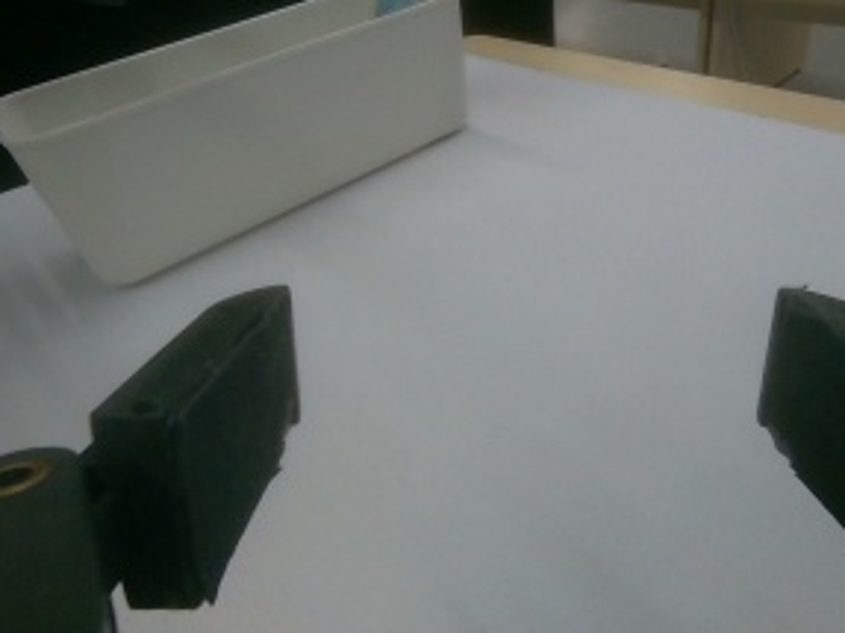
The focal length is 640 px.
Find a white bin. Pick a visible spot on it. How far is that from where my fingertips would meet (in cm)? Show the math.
Where the fingertips would meet: at (523, 316), depth ≈ 11.2 cm
White bin: at (189, 139), depth ≈ 33.5 cm
Forward = object depth - fingertip depth = 33.5 - 11.2 = 22.3 cm
Right of the fingertips ≈ -15.8 cm
Down from the fingertips ≈ -8.0 cm
Distance = √(forward² + right² + down²) = √(22.3² + (-15.8)² + (-8.0)²) = 28.5 cm
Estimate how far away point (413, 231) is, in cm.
36.3
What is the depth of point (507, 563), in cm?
20.0
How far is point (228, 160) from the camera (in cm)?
35.2
